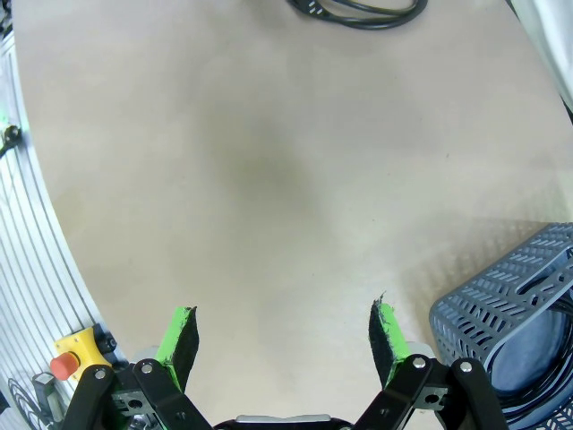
How far does the camera sit from the surface at column 80, row 209? (Unit: cm) Return JSON. Answer: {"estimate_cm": 29.4}
I'm trying to figure out if the surface at column 479, row 322 or the surface at column 211, row 325 is closer to the camera. Which? Return JSON. Answer: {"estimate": "surface at column 479, row 322"}
What's the distance from my viewpoint to the surface at column 252, row 77? (Unit: cm) Return JSON. Answer: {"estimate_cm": 28.2}
When you look at this picture and think about how far things are from the camera, which would you say is nearer, the surface at column 481, row 401 or the surface at column 544, row 156? Return JSON. Answer: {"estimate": "surface at column 481, row 401"}
depth from camera for the surface at column 331, row 335
(Unit: cm) Return JSON. Answer: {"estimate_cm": 29.5}
